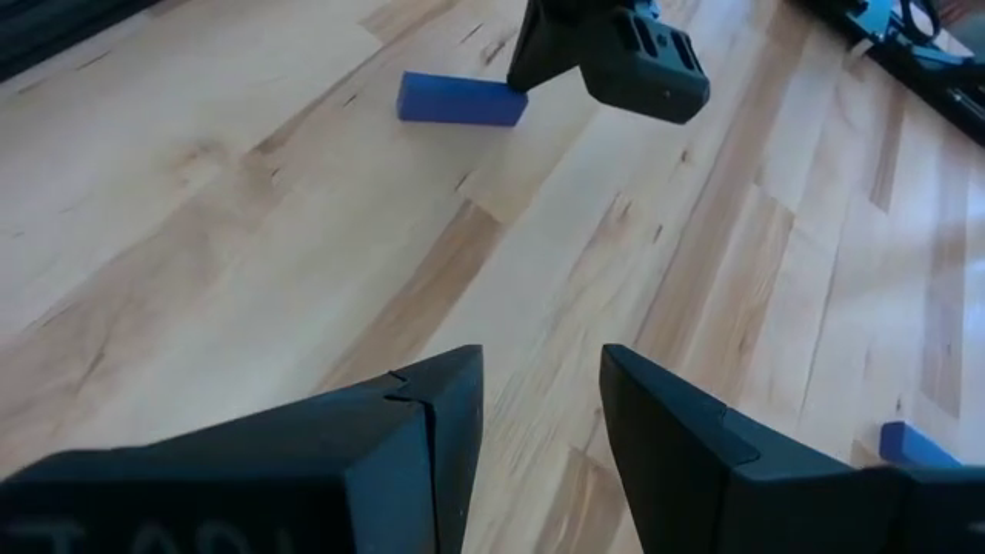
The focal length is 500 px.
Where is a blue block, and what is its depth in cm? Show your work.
Position in the image: (439, 99)
Edge pixels: (399, 96), (527, 103)
Size in the image = √((527 - 399)² + (103 - 96)²) = 128 px
Physical size ≈ 7.8 cm
Distance = focal length · physical size / size in the image = 500 · 7.8 / 128 = 30.5 cm
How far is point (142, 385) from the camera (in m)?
0.20
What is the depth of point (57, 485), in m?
0.04
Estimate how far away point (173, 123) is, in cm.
24.6
